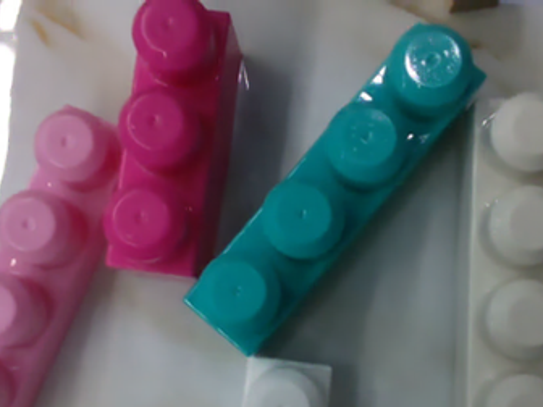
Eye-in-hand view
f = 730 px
What's the physical length of the blue brick @ (354, 168) in inches? No need to be exact. 5
Is the blue brick @ (354, 168)'s width under 2 inches? True or false? True.
Depth to the blue brick @ (354, 168), please. (Unit: inches) No need to be exact. 9
